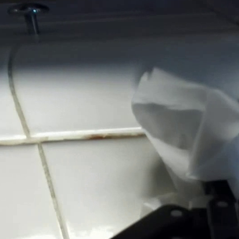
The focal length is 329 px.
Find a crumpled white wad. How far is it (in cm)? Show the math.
Location: (191, 134)
Opposite edges: (182, 184), (215, 88)
Size in pixels = sqrt((215 - 182)^2 + (184 - 88)^2) = 102 px
Actual size ≈ 4.6 cm
Distance from the camera = focal length * actual size / size in pixels = 329 * 4.6 / 102 = 14.8 cm
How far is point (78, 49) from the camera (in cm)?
14.6
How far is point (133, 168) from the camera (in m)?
0.17
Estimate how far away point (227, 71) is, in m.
0.14
